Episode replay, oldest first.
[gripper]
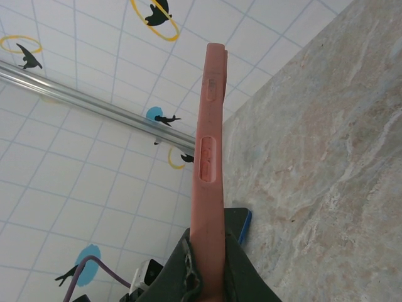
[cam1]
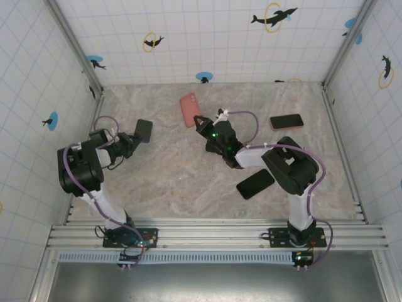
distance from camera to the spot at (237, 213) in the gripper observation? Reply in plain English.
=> The spot at (237, 213) in the gripper observation sits 15.1 inches from the camera.
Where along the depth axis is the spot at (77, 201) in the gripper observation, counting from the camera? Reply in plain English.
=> The range from the camera to the spot at (77, 201) in the gripper observation is 22.8 inches.
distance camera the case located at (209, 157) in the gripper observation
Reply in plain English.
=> The distance between the lens and the case located at (209, 157) in the gripper observation is 3.7 inches.
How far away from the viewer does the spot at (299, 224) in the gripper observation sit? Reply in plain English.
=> Along the camera's viewing axis, the spot at (299, 224) in the gripper observation is 10.6 inches out.
